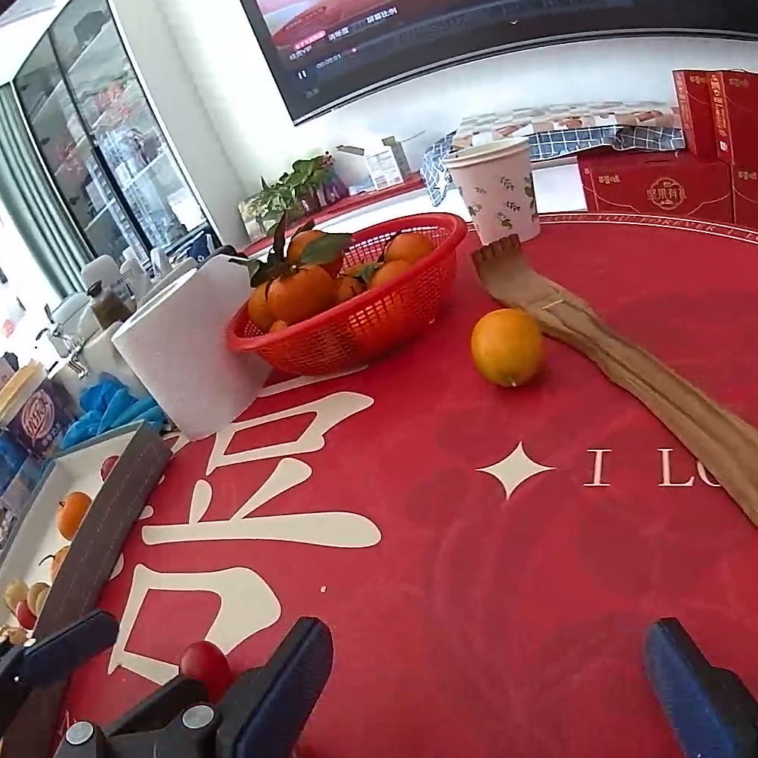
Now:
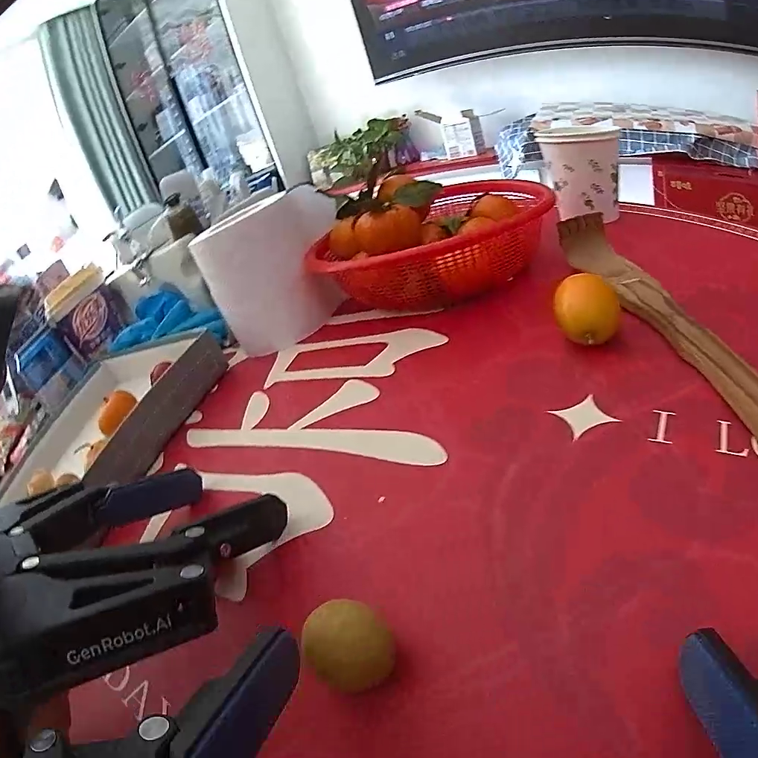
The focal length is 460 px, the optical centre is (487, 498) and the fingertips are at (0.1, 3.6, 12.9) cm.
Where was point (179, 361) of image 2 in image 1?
[124, 455]
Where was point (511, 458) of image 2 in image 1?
[446, 528]
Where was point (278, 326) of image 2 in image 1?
[211, 407]
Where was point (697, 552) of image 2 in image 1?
[649, 606]
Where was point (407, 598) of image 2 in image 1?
[357, 696]
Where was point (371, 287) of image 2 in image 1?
[290, 358]
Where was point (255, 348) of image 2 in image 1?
[194, 432]
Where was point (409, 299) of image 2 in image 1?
[330, 363]
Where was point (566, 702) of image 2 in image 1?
out of view
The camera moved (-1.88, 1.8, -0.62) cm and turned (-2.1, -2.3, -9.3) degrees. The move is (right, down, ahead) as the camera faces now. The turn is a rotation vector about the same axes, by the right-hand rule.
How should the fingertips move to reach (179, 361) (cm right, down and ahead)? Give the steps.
Match in image 1: (124, 455)
Lens distortion: too large to triangulate
Estimated depth ≈ 24.1 cm
Right of the camera ≈ -20.1 cm
Down from the camera ≈ -9.0 cm
Offset = (right, down, depth) - fingertips = (-20.1, -9.0, 24.1) - (0.1, 3.6, 12.9) = (-20.2, -12.6, 11.2) cm
Would closing now pinch that exact spot? no
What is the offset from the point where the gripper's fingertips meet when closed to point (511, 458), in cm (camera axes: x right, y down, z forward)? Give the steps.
Match in image 1: (446, 528)
Lens distortion: small
Without the rotation = (446, 528) rotated by (2.1, 2.3, 9.3) degrees = (462, 506)
Parallax in x = 462 - 511 = -49 px
Pixels from centre = 462 - 487 = -25 px
Depth = (focal length · move right - pixels from centre · move ahead) / parallax = (460 · (-1.88) - (-25) · (-0.62)) / (-49) = (-864.8 - 15.5) / (-49) = -880.3 / (-49) = 18.0 cm
Right of the camera = (x - centre x) · depth / focal length = (511 - 487) · 18.0 / 460 = 0.9 cm
Down from the camera = (y - centre y) · depth / focal length = (458 - 498) · 18.0 / 460 = -1.6 cm
Offset = (right, down, depth) - fingertips = (0.9, -1.6, 18.0) - (0.1, 3.6, 12.9) = (0.8, -5.2, 5.1) cm
Would closing now pinch that exact spot? no
